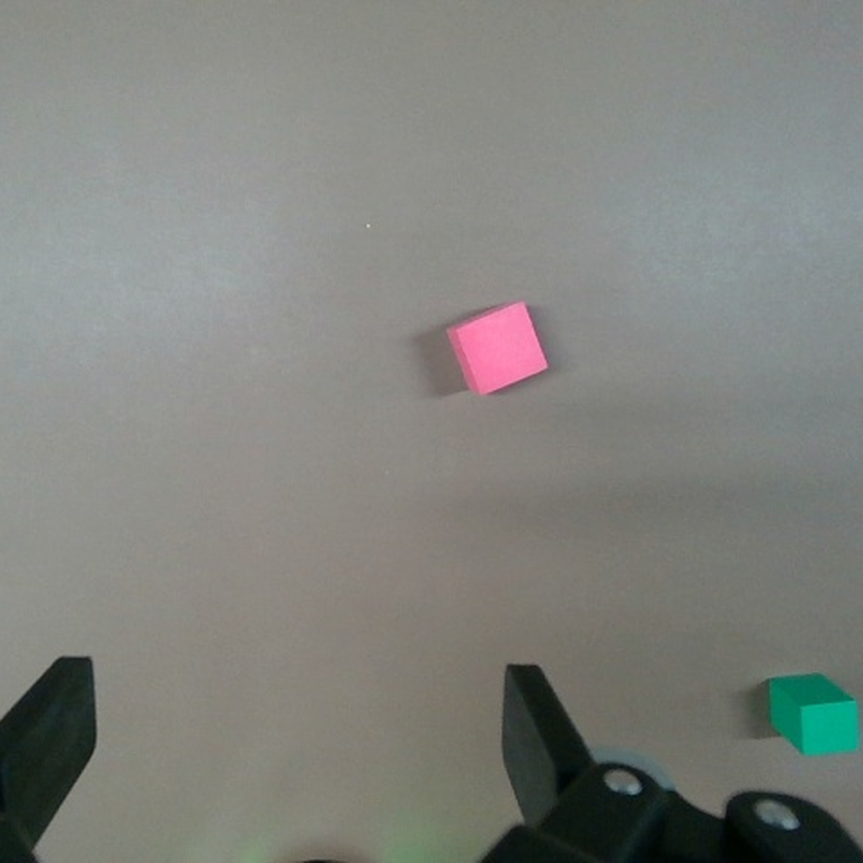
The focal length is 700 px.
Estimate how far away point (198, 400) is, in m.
0.64
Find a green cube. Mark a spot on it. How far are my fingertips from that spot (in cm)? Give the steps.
Where the fingertips would meet: pixel (299, 702), depth ≈ 16.4 cm
Green cube: pixel (811, 709), depth ≈ 62.0 cm
Forward = object depth - fingertip depth = 62.0 - 16.4 = 45.6 cm
Right of the fingertips ≈ 43.1 cm
Down from the fingertips ≈ 18.0 cm
Distance = √(forward² + right² + down²) = √(45.6² + 43.1² + 18.0²) = 65.3 cm
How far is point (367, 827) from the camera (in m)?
0.71
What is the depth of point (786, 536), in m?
0.65
